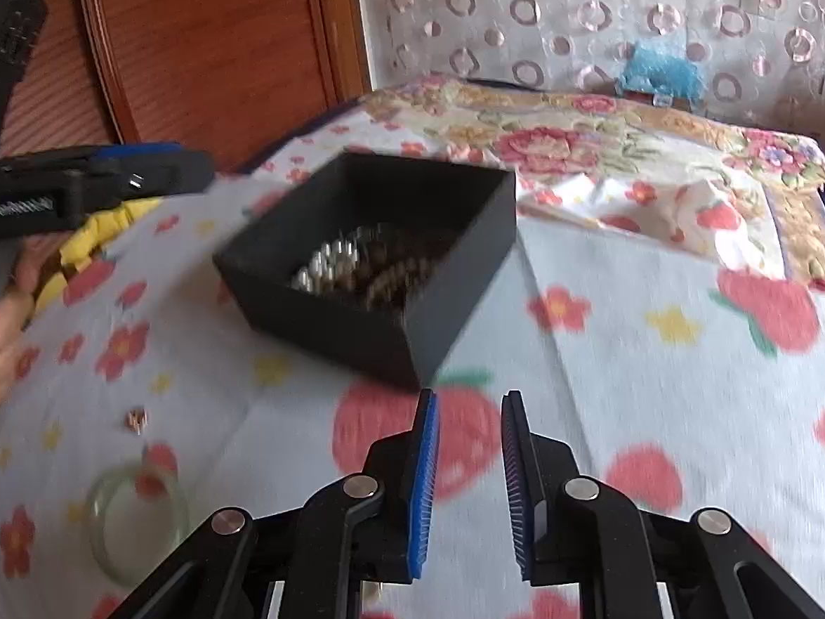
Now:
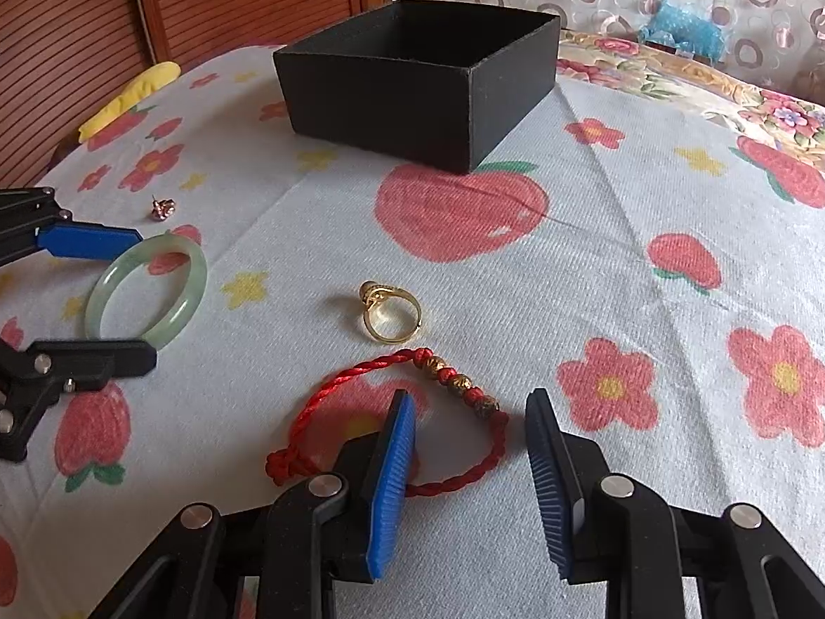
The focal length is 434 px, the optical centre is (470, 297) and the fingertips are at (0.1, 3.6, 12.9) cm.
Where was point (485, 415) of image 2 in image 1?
out of view
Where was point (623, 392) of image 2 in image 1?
out of view
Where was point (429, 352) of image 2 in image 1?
[390, 615]
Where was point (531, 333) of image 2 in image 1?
[482, 590]
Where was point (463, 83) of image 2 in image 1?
[399, 333]
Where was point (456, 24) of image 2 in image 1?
[405, 185]
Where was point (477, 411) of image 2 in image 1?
out of view
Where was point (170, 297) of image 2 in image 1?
[163, 529]
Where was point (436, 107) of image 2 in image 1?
[377, 346]
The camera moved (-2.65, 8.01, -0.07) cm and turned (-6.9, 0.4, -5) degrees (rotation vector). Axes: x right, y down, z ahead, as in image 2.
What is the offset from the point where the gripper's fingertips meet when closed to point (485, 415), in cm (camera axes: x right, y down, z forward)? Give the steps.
Match in image 1: out of view, so can't triangulate
Depth by eye ≈ 12.8 cm
Right of the camera = (x − centre x) × depth ÷ focal length = (485 − 470) × 12.8 ÷ 434 = 0.4 cm
Down from the camera = (y − centre y) × depth ÷ focal length = (415 − 297) × 12.8 ÷ 434 = 3.5 cm
From the fingertips = (right, down, depth) − fingertips = (0.4, 3.5, 12.8) − (0.1, 3.6, 12.9) = (0.3, -0.1, -0.1) cm
Would closing now pinch that exact spot? yes
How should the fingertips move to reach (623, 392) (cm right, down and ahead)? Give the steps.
Match in image 1: out of view, so can't triangulate
Depth by eye ≈ 13.3 cm
Right of the camera ≈ 5.0 cm
Down from the camera ≈ 3.1 cm
From the fingertips = (right, down, depth) − fingertips = (5.0, 3.1, 13.3) − (0.1, 3.6, 12.9) = (4.9, -0.5, 0.4) cm
Would closing now pinch that exact spot? maybe
